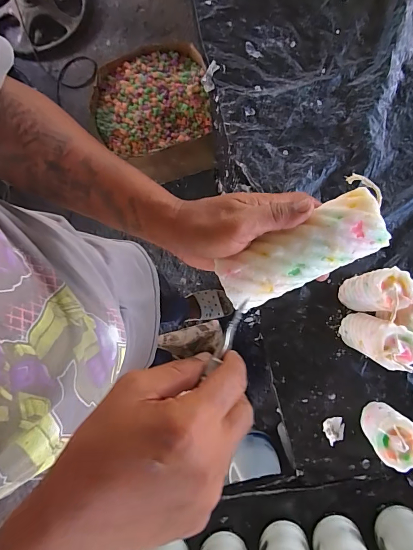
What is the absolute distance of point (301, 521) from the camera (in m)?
0.481

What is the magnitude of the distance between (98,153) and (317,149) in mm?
392

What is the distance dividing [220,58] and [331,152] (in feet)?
0.877

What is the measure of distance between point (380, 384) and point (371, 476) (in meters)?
0.123

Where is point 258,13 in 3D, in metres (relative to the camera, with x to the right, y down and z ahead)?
(0.101, -0.498, 0.608)

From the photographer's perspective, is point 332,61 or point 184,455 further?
point 332,61

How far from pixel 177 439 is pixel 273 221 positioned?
0.161 meters

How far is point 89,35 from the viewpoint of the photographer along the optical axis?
4.806 feet

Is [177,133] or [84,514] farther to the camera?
[177,133]

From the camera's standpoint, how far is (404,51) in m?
0.542

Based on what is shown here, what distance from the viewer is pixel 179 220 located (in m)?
0.281

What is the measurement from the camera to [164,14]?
143.3 centimetres

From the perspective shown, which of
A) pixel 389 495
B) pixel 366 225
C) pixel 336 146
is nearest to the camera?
pixel 366 225

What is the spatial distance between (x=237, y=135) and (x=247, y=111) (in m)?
0.049

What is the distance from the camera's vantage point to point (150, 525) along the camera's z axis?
0.192 metres

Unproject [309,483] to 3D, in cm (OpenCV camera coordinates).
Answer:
(14.9, 28.9, 48.8)

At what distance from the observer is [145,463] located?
186mm

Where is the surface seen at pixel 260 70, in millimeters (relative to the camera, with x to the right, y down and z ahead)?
(102, -374, 589)

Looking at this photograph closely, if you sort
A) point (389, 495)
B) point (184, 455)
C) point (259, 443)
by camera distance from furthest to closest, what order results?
point (259, 443) > point (389, 495) > point (184, 455)

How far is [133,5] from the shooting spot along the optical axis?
1476 mm

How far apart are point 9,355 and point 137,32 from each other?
161.5cm

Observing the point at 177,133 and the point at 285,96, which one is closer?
the point at 285,96

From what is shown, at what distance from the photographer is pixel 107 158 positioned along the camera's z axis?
1.018 feet
